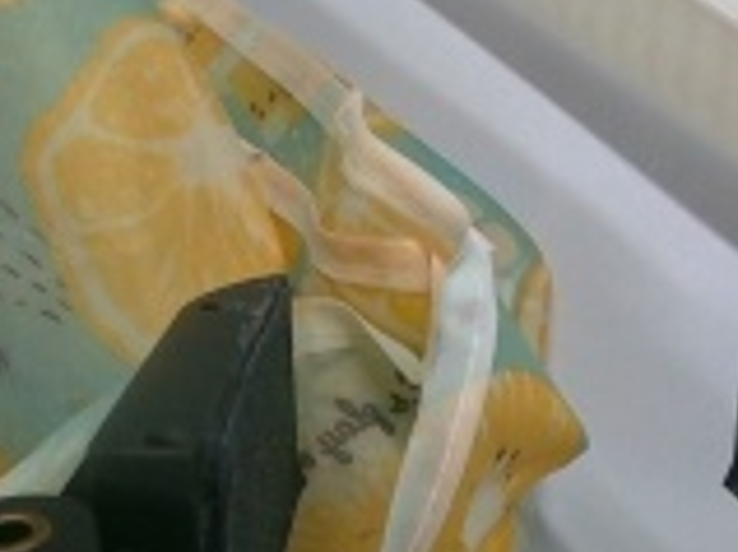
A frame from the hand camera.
Between pixel [712, 113] and pixel [378, 178], the one that lies farther from the camera is pixel [712, 113].
The vector from pixel [44, 549] to pixel [712, 359] has a length of 4.8 in.
The estimated depth of pixel [712, 359] from the camera is 6.4 in.
The distance from the camera to pixel [2, 442] is 3.3 in.
The range from the camera to pixel [652, 20] is 6.8 in.
